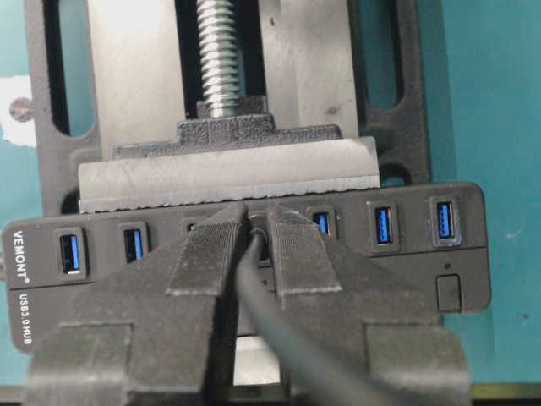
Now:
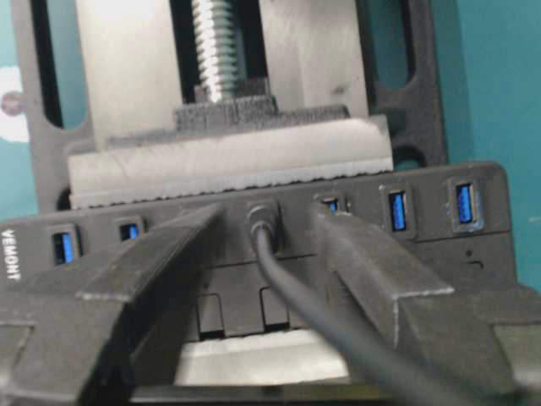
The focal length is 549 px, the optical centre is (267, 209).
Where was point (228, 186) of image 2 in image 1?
[227, 197]
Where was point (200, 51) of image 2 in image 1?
[205, 70]
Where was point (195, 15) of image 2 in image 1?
[201, 38]
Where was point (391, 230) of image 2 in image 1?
[376, 243]
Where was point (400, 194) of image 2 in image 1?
[385, 210]
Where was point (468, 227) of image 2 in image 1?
[447, 242]
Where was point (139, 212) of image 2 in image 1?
[143, 218]
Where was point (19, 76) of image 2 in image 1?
[29, 85]
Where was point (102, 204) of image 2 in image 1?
[108, 209]
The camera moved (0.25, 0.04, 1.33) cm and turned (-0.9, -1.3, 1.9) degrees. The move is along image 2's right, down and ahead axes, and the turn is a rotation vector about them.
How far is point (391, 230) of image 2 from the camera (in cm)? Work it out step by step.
Match in image 1: (376, 243)
Lens distortion: small
Corrected for the turn = (376, 243) rotated by (0.9, 1.3, -1.9) degrees = (390, 231)
Disparity in x = 390 - 391 = -1 px, too small to triangulate
Depth by eye ≈ 17.6 cm
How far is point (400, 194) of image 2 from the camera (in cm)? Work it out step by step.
Match in image 1: (385, 210)
Lens distortion: small
Corrected for the turn = (385, 210) rotated by (0.9, 1.3, -1.9) degrees = (398, 197)
Disparity in y = 197 - 194 = 3 px, too small to triangulate
Depth by eye ≈ 17.3 cm
